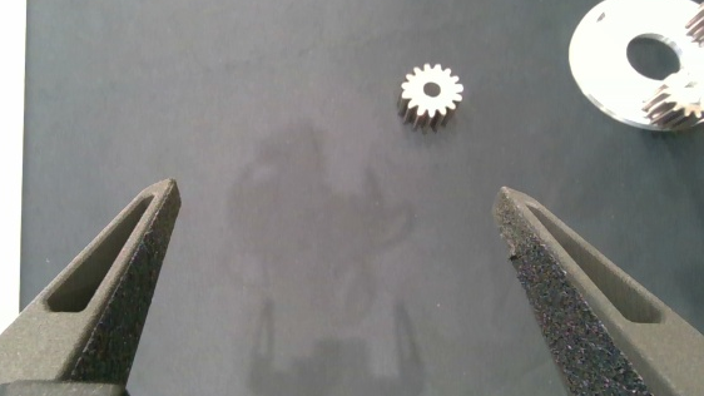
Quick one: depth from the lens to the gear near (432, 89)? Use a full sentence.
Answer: In camera coordinates, the gear near (432, 89) has a depth of 356 mm.
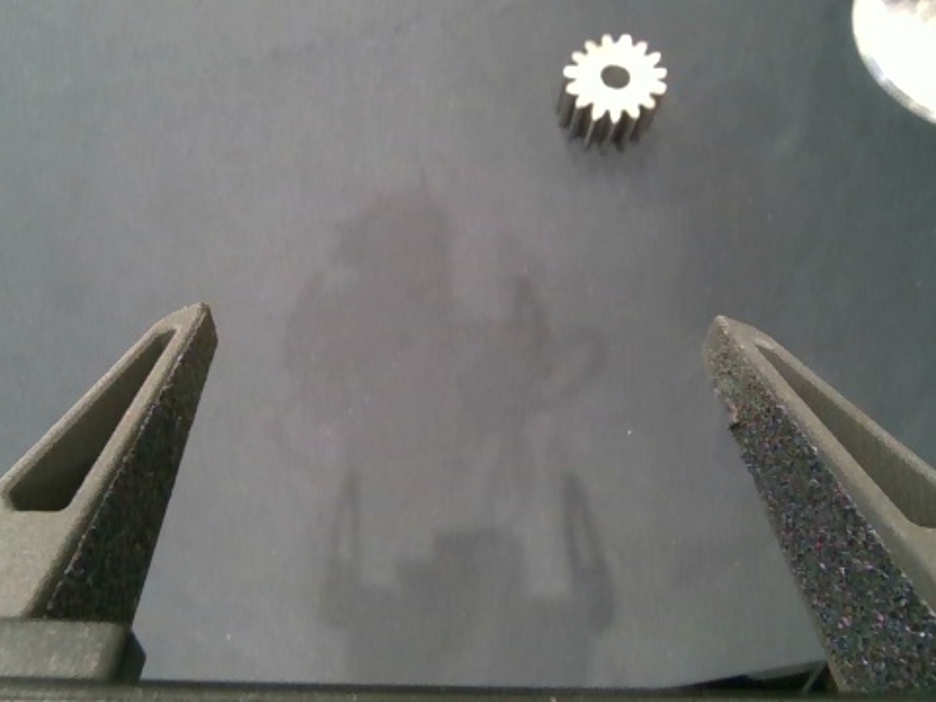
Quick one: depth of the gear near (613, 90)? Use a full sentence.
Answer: In camera coordinates, the gear near (613, 90) has a depth of 322 mm.
